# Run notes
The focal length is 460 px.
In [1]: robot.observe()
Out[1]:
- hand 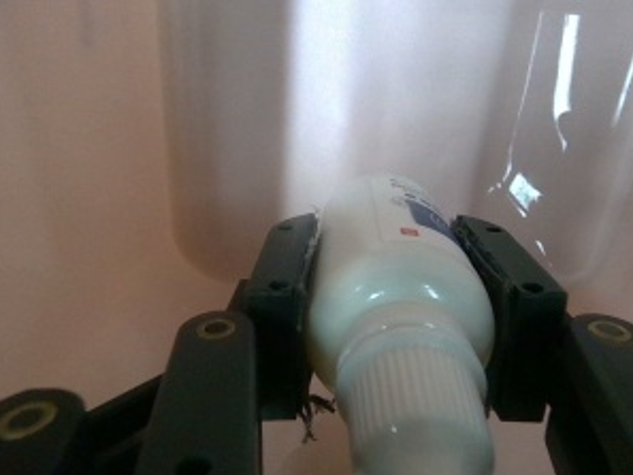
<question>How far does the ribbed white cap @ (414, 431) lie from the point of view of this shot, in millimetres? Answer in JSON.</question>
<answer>{"answer_mm": 58}</answer>
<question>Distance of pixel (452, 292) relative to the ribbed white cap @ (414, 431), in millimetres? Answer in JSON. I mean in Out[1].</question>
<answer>{"answer_mm": 25}</answer>
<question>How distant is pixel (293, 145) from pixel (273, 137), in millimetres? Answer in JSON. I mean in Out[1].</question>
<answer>{"answer_mm": 6}</answer>
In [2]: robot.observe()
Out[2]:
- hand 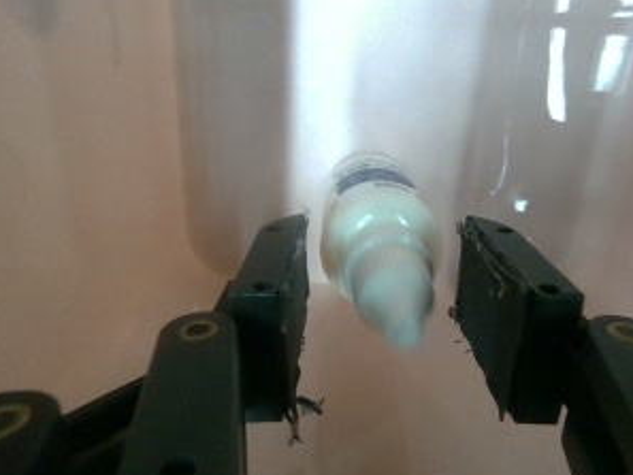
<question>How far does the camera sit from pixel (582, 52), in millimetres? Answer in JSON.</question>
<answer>{"answer_mm": 139}</answer>
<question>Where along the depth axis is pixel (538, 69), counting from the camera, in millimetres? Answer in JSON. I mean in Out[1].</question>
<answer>{"answer_mm": 126}</answer>
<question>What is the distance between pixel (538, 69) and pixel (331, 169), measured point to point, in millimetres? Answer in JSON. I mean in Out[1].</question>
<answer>{"answer_mm": 65}</answer>
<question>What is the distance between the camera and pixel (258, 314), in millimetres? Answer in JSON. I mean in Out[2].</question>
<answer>{"answer_mm": 78}</answer>
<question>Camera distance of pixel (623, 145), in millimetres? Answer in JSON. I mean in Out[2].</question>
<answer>{"answer_mm": 149}</answer>
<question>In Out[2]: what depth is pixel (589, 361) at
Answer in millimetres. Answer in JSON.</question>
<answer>{"answer_mm": 65}</answer>
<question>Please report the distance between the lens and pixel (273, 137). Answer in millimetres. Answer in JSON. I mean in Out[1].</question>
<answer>{"answer_mm": 138}</answer>
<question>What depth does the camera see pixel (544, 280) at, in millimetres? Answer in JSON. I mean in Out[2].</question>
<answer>{"answer_mm": 76}</answer>
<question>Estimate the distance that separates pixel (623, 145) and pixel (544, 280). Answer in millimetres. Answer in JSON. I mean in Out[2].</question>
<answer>{"answer_mm": 104}</answer>
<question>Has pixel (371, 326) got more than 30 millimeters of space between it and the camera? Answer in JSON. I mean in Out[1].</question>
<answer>{"answer": true}</answer>
